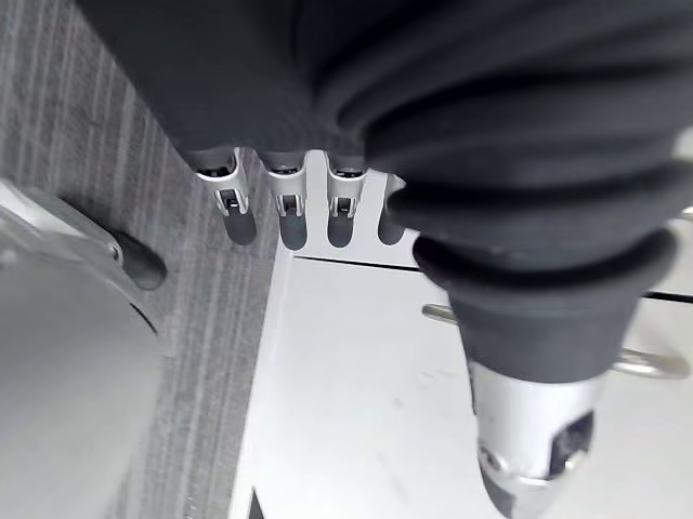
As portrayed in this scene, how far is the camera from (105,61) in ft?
1.504

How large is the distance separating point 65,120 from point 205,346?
0.396 m

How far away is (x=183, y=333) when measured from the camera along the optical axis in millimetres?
573

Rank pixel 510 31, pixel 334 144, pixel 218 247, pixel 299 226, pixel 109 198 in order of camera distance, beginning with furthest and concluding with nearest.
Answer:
pixel 218 247
pixel 109 198
pixel 299 226
pixel 334 144
pixel 510 31

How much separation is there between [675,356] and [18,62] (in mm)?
702

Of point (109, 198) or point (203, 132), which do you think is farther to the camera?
point (109, 198)

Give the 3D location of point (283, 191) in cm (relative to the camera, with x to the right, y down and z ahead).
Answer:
(-3.8, -4.0, 17.1)

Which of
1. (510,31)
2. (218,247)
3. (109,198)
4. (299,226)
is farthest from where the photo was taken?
(218,247)

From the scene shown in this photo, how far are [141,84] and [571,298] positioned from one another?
0.099m

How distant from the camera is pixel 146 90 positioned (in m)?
0.073

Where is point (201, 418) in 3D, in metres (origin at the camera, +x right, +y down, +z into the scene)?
(-0.289, 0.282, 0.612)

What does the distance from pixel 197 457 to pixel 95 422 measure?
0.572 metres

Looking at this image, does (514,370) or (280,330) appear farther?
(280,330)

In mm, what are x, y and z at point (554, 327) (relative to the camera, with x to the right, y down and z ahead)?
(42, 12, 69)

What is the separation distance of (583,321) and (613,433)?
118mm

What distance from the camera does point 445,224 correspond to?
6.2 centimetres

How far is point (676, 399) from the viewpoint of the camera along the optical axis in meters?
0.127

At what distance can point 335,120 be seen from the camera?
70mm

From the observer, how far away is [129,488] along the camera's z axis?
1.877 ft

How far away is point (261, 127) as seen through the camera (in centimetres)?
8.2

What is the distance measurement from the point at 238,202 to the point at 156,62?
9.2 centimetres

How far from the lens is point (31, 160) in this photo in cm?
44.3

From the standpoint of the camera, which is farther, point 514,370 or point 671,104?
point 514,370
